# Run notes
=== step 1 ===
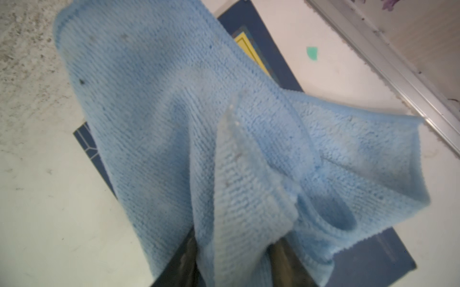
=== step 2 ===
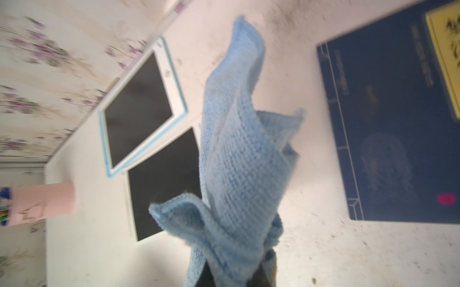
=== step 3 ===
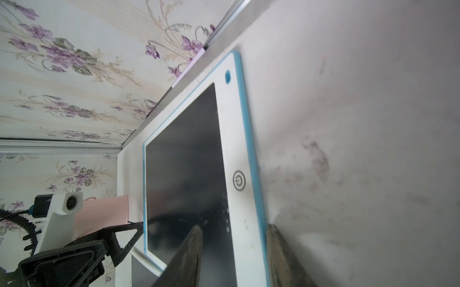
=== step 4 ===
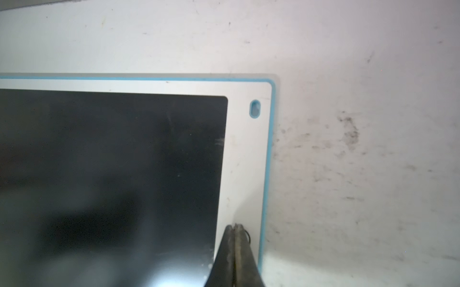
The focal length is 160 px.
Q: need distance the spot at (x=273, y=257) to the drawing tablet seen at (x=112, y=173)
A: 12.1 cm.
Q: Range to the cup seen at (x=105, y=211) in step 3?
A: 40.4 cm.
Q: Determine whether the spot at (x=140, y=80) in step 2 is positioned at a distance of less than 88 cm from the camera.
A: Yep.
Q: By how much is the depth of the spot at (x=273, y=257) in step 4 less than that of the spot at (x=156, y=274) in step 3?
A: 14.0 cm.
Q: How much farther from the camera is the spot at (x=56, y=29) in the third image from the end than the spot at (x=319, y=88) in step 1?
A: 25.7 cm.
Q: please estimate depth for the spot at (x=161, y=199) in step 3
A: 22.7 cm.
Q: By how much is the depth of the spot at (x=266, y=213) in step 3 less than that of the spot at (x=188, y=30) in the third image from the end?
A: 21.2 cm.
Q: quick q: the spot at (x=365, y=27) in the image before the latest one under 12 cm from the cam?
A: Yep.
